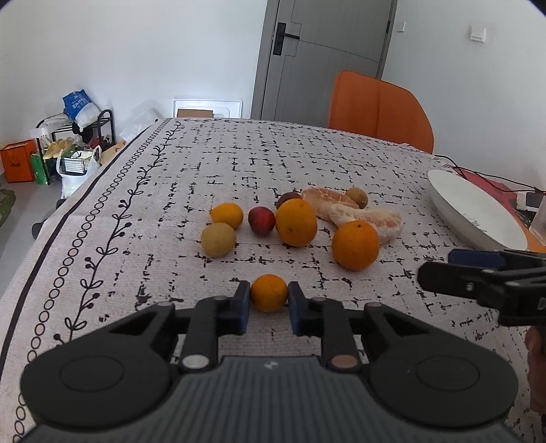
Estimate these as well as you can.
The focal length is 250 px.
Is the white bowl located at [473, 214] supposed to come closer to the camera or go farther from the camera to get to the small orange located at [355, 243]? closer
With the small orange located at [355, 243] as reference, answer right or left: where is the red fruit located at [260, 217] in the image? left
Is the red fruit located at [260, 217] thinner than 1 centimeter in width? no
Does the yellow-green fruit located at [218, 237] measure narrower than 3.9 centimeters? yes
does moving the yellow-green fruit located at [218, 237] to the white bowl located at [473, 214] mean bringing it closer to the camera or farther from the camera? farther
Destination is the white bowl located at [473, 214]. Moving the red fruit located at [260, 217] there: closer to the camera or farther from the camera? farther
